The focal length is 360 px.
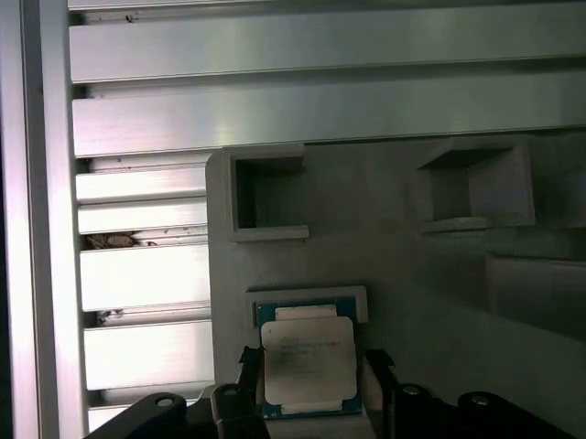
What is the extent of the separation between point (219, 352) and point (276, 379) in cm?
3.3

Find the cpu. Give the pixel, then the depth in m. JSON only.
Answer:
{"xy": [307, 362], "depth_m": 0.166}

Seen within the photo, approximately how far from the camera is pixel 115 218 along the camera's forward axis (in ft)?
0.615

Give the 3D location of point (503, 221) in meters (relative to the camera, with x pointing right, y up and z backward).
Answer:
(0.087, 0.001, -0.148)

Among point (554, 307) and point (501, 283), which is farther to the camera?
point (501, 283)

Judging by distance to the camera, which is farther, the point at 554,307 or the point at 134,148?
the point at 134,148

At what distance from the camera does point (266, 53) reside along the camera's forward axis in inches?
7.58

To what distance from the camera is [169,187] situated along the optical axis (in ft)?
0.617

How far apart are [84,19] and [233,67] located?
86mm

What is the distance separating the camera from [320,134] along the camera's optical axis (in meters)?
0.191

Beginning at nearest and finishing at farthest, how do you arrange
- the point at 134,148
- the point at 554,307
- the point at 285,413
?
the point at 554,307, the point at 285,413, the point at 134,148

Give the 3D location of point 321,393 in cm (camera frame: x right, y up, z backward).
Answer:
(1.3, -7.8, -16.6)

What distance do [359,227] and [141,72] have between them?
140mm

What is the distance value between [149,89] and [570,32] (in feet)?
0.766

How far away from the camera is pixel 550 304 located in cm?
14.6

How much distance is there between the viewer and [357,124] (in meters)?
0.192

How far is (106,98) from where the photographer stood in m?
0.189

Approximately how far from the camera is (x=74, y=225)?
0.612 ft
